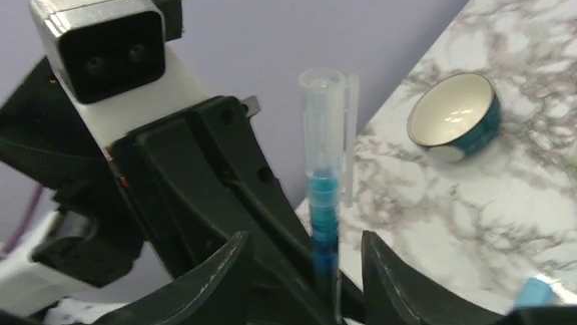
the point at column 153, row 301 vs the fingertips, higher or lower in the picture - lower
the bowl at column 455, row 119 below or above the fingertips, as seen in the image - above
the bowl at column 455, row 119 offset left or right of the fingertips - 18.2 centimetres to the right
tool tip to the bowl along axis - 32.1 centimetres
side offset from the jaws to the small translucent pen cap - 0.7 centimetres to the right
